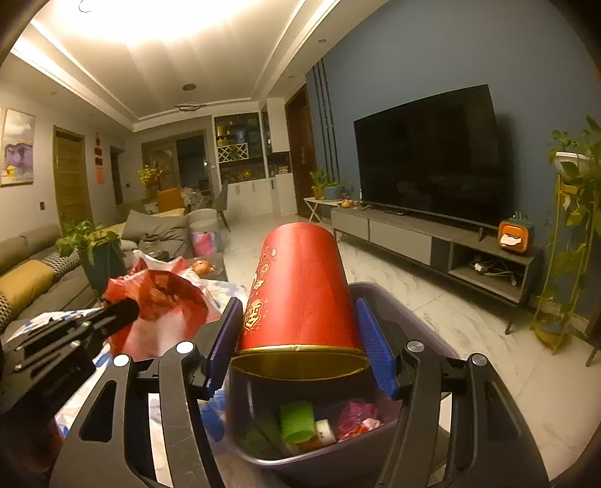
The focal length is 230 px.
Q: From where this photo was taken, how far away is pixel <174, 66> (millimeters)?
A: About 2142 millimeters.
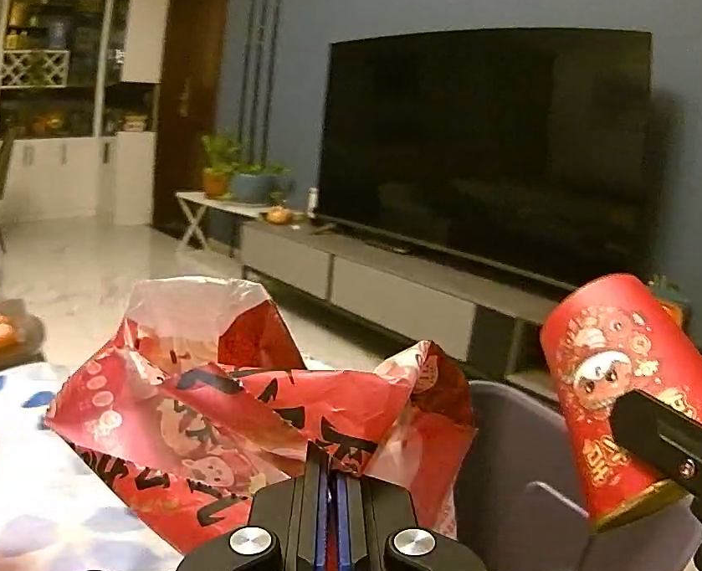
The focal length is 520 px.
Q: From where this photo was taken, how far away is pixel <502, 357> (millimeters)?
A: About 1431 millimeters.
